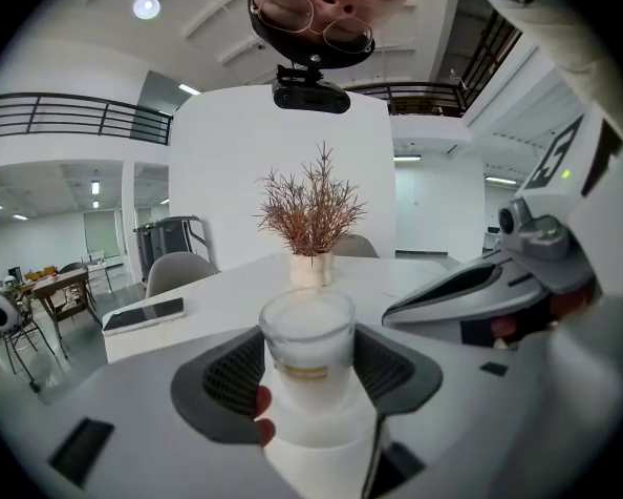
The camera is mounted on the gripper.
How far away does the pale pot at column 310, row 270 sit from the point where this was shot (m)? 0.329 m
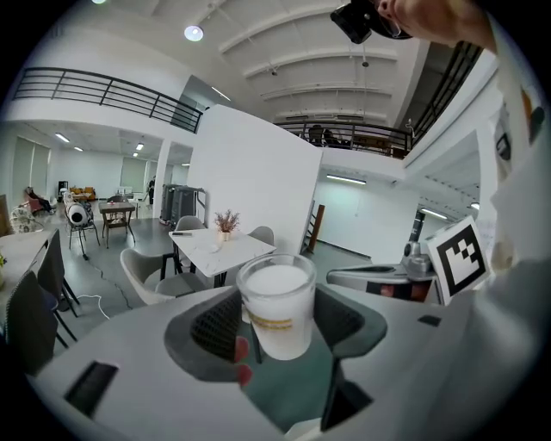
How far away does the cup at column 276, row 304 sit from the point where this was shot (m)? 0.081 m
